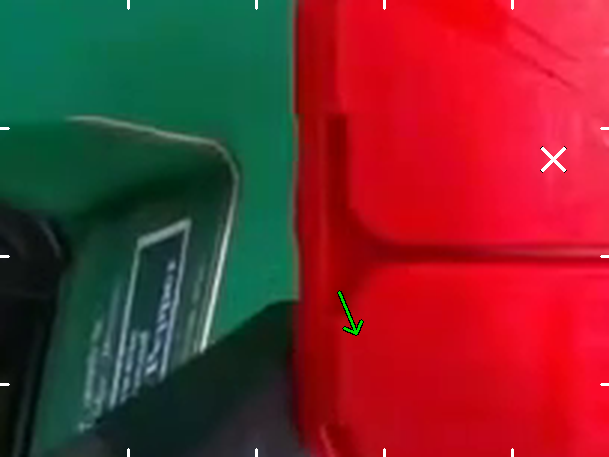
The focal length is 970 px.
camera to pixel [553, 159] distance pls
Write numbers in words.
Eighty-three millimetres.
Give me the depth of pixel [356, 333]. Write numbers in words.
Ninety millimetres.
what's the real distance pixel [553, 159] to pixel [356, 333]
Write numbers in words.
Twenty-four millimetres.
